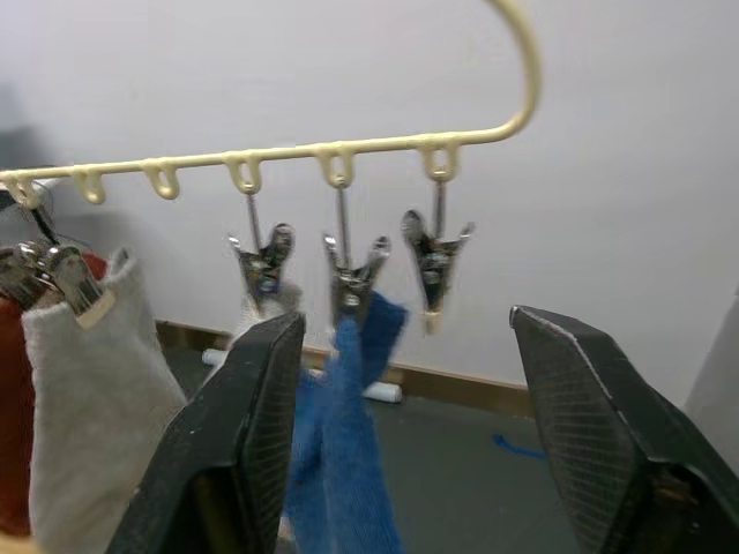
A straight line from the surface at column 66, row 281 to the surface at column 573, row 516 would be 0.231 m long.
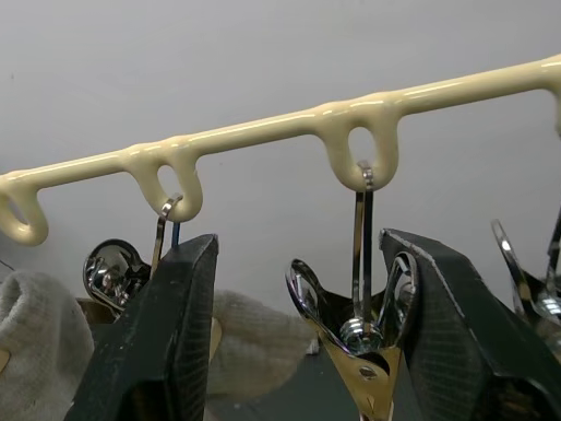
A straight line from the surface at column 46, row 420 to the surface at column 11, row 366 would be 0.023 m long.
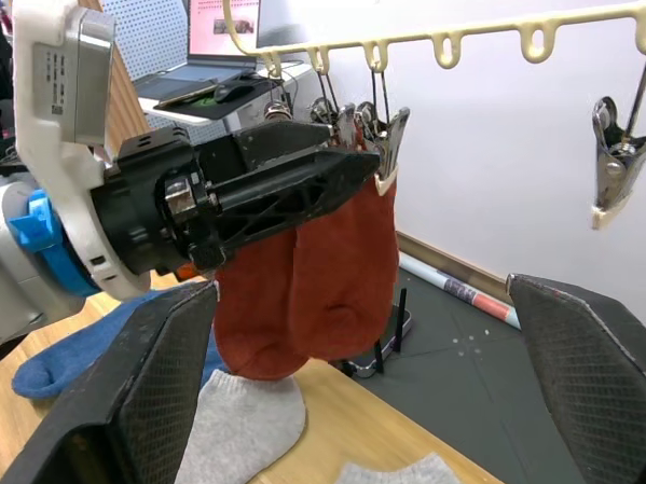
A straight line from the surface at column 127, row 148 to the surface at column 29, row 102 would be 0.038 m long.
